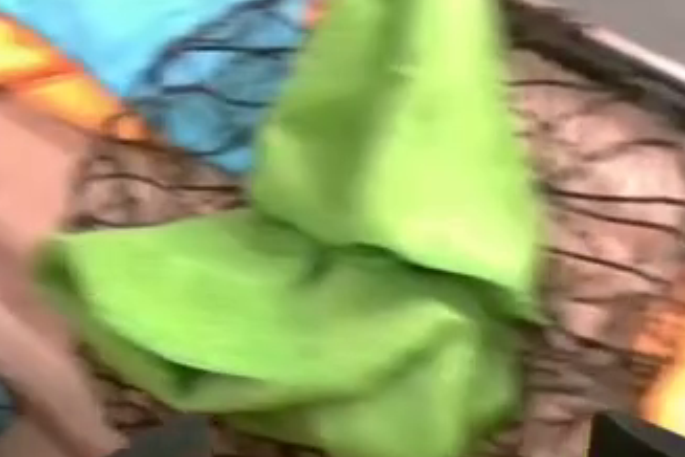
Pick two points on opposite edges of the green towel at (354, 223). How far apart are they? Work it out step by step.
True span ≈ 19.9 cm
Edge pixels: (263, 128), (518, 394)
Apparent span = √((518 - 263)² + (394 - 128)²) = 368 px
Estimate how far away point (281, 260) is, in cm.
34.8
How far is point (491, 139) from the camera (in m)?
0.356
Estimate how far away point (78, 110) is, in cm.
49.1
